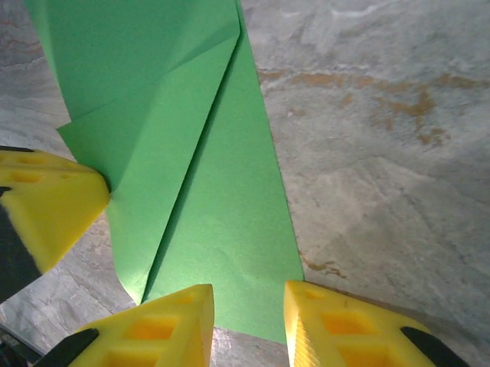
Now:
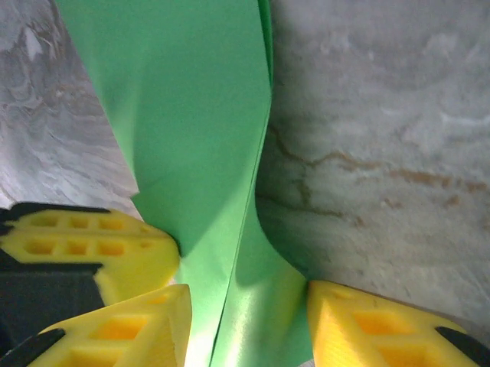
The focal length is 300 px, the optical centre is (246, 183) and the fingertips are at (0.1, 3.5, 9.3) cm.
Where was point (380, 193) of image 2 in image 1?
[286, 103]
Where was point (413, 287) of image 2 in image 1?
[320, 196]
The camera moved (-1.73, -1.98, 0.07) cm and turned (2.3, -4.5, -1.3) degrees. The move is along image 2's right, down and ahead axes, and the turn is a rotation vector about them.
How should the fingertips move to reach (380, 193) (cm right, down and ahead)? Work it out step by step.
In image 1: (286, 103)
Lens distortion: small
With the camera's turn undone = (286, 103) rotated by (-2.3, 4.5, 1.3) degrees = (311, 116)
Parallax in y = 116 - 193 = -77 px
Pixels from centre = 116 - 183 = -67 px
Depth = (focal length * move down - pixels from centre * move ahead) / parallax = (300 * (-1.98) - (-67) * 0.07) / (-77) = (-594 - (-4.69)) / (-77) = -589.31 / (-77) = 7.7 cm
Right of the camera = (x - centre x) * depth / focal length = (380 - 246) * 7.7 / 300 = 3.4 cm
Down from the camera = (y - centre y) * depth / focal length = (193 - 183) * 7.7 / 300 = 0.3 cm
Offset = (right, down, depth) - fingertips = (3.4, 0.3, 7.7) - (0.1, 3.5, 9.3) = (3.3, -3.2, -1.6) cm
Between the fingers? no
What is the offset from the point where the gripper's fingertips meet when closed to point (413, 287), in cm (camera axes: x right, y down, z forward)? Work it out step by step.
In image 1: (320, 196)
Lens distortion: small
With the camera's turn undone = (320, 196) rotated by (-2.3, 4.5, 1.3) degrees = (345, 211)
Parallax in y = 211 - 287 = -76 px
Pixels from centre = 211 - 183 = 28 px
Depth = (focal length * move down - pixels from centre * move ahead) / parallax = (300 * (-1.98) - 28 * 0.07) / (-76) = (-594 - 1.96) / (-76) = -595.96 / (-76) = 7.8 cm
Right of the camera = (x - centre x) * depth / focal length = (413 - 246) * 7.8 / 300 = 4.3 cm
Down from the camera = (y - centre y) * depth / focal length = (287 - 183) * 7.8 / 300 = 2.7 cm
Offset = (right, down, depth) - fingertips = (4.3, 2.7, 7.8) - (0.1, 3.5, 9.3) = (4.2, -0.8, -1.5) cm
Between the fingers? maybe
